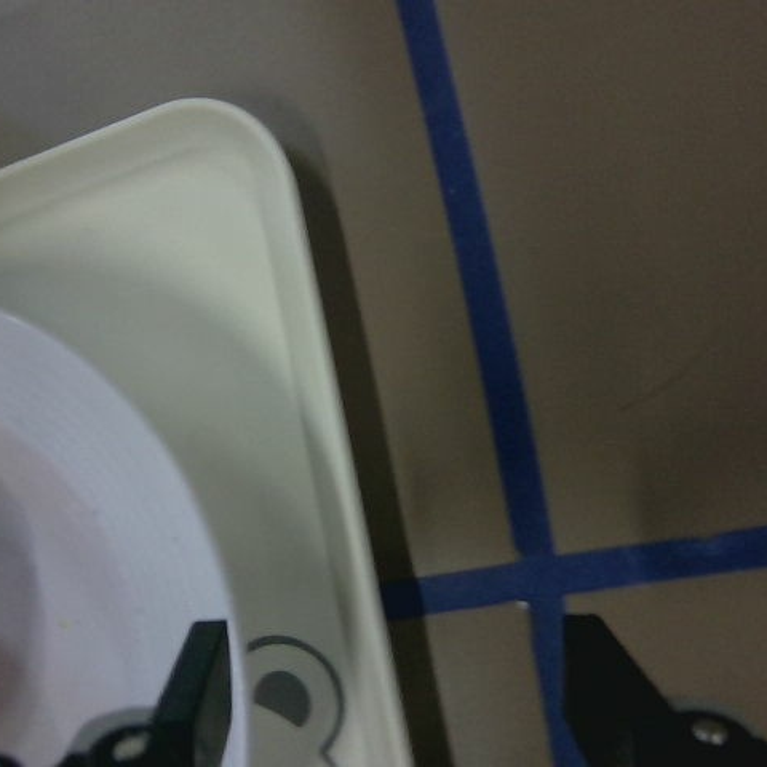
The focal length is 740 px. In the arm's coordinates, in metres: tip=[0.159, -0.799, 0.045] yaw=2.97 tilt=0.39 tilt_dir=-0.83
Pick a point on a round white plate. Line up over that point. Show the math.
Round white plate: at (3, 496)
Going straight down, the gripper lands at: (431, 615)
Offset right in the picture ≈ -0.131 m
Offset up in the picture ≈ 0.034 m
Picture right, in the arm's axes = (cos(yaw), sin(yaw)) = (cos(2.97), sin(2.97)) = (-0.985, 0.171)
Picture up, in the arm's axes = (-sin(yaw), cos(yaw)) = (-0.171, -0.985)
Move = offset right · picture right + offset up · picture up = -0.131 · (-0.985, 0.171) + 0.034 · (-0.171, -0.985) = (0.123, -0.056) m
New position = tip + move = (0.159, -0.799) + (0.123, -0.056) = (0.282, -0.855) m
Length of the move = √(0.123² + (-0.056)²) = 0.135 m
Lined up before moving (within 0.02 m)? 0.135 ≥ 0.02, so no
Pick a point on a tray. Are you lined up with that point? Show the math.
Tray: at (146, 240)
Going straight down, the gripper lands at: (431, 615)
Offset right in the picture ≈ -0.083 m
Offset up in the picture ≈ 0.111 m
Picture right, in the arm's axes = (cos(yaw), sin(yaw)) = (cos(2.97), sin(2.97)) = (-0.985, 0.171)
Picture up, in the arm's axes = (-sin(yaw), cos(yaw)) = (-0.171, -0.985)
Move = offset right · picture right + offset up · picture up = -0.083 · (-0.985, 0.171) + 0.111 · (-0.171, -0.985) = (0.063, -0.124) m
New position = tip + move = (0.159, -0.799) + (0.063, -0.124) = (0.222, -0.923) m
Length of the move = √(0.063² + (-0.124)²) = 0.139 m
Lined up (within 0.02 m)? 0.139 ≥ 0.02, so no
